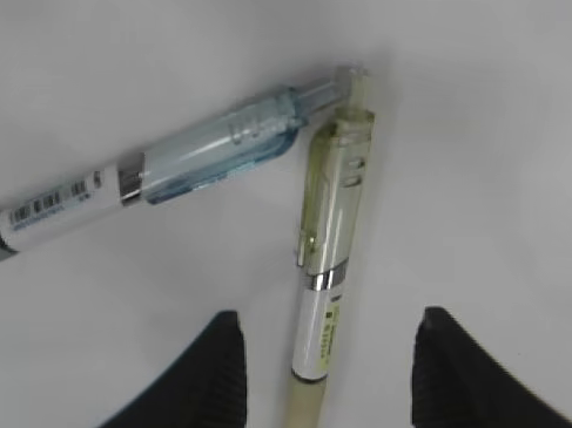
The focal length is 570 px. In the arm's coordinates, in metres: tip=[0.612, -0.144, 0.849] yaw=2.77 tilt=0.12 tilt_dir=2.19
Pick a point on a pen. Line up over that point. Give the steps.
Pen: at (338, 150)
Where the gripper would land: (307, 216)
Offset right in the picture ≈ 0.009 m
Offset up in the picture ≈ 0.019 m
Picture right, in the arm's axes = (cos(yaw), sin(yaw)) = (cos(2.77), sin(2.77)) = (-0.932, 0.363)
Picture up, in the arm's axes = (-sin(yaw), cos(yaw)) = (-0.363, -0.932)
Move = offset right × picture right + offset up × picture up = 0.009 × (-0.932, 0.363) + 0.019 × (-0.363, -0.932) = (-0.015, -0.014) m
New position = tip + move = (0.612, -0.144) + (-0.015, -0.014) = (0.597, -0.158) m
Length of the move = √((-0.015)² + (-0.014)²) = 0.021 m
Lined up to begin with (within 0.02 m)? 0.021 ≥ 0.02, so no
